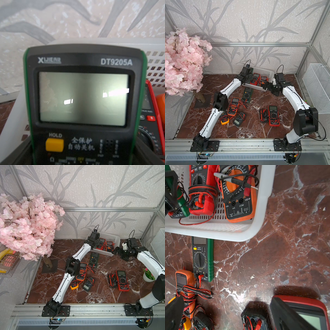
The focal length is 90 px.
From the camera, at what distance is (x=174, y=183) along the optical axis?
0.184 meters

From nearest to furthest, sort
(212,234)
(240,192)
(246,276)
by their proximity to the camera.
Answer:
1. (212,234)
2. (240,192)
3. (246,276)

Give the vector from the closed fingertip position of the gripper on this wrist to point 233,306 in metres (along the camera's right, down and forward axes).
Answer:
(-0.024, 0.122, 0.196)

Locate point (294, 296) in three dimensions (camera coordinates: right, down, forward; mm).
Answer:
(93, 96, 221)

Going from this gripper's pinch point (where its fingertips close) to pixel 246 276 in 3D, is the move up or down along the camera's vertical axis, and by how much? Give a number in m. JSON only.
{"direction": "down", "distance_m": 0.025}

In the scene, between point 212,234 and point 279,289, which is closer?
point 212,234

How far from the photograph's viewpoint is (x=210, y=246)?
279mm

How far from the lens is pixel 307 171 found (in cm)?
21.0

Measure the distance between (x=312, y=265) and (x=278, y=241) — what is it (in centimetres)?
7.5

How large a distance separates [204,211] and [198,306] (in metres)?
0.339

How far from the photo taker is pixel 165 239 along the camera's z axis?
39.0 cm

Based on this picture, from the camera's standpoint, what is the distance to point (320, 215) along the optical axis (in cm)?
20.9

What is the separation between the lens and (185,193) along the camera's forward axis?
226mm

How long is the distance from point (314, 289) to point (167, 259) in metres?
0.564

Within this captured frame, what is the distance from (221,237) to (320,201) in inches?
7.58

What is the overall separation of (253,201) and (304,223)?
0.363 feet

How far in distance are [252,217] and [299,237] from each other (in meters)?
0.103

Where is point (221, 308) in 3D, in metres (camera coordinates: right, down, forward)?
(-0.092, 0.198, 0.307)

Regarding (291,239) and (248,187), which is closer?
(248,187)

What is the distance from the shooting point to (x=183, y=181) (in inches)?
11.75

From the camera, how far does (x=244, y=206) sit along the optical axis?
0.211 meters

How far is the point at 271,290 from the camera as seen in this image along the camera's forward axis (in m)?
0.248

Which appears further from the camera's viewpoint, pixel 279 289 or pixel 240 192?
pixel 279 289

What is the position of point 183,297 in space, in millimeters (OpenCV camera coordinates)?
(-236, 175, 301)

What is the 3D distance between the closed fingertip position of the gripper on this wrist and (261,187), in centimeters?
13.9

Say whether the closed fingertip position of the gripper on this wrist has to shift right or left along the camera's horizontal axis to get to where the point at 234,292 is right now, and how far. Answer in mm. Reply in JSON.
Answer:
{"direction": "left", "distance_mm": 22}

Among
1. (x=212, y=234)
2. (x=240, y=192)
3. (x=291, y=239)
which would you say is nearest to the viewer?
(x=212, y=234)
